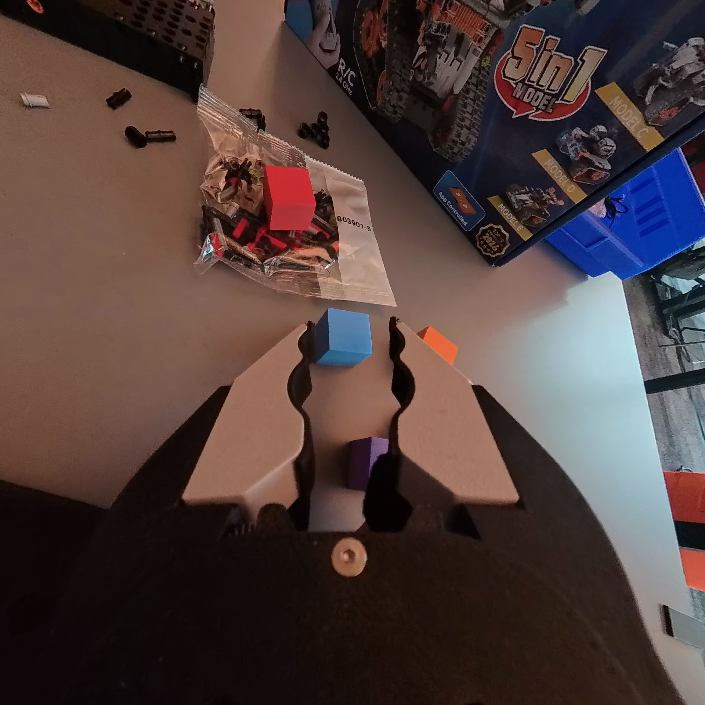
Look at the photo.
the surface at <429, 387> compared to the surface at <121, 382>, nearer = The surface at <429, 387>.
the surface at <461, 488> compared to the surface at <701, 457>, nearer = The surface at <461, 488>.
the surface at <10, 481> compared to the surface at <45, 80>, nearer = The surface at <10, 481>.
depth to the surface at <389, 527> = 15.5cm.
